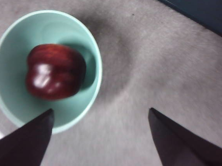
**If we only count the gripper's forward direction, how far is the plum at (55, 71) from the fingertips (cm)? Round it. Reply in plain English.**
The gripper's remaining advance to be level with the plum at (55, 71) is 6 cm.

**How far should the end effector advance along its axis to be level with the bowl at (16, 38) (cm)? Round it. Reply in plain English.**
Ignoring sideways offset, the bowl at (16, 38) is ahead of the fingertips along the tool axis by 9 cm.

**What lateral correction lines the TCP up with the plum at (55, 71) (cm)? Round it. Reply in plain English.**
For the fingers to line up with the plum at (55, 71), the hand should shift 5 cm left.

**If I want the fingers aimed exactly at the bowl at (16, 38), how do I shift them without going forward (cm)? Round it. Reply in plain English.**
Getting the TCP in line with the bowl at (16, 38) takes 9 cm left and 4 cm up.

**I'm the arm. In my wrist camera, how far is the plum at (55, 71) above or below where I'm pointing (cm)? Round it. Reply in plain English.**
On the wrist cam picture, the plum at (55, 71) is away from where the fingers aim, vertically, by 1 cm up.

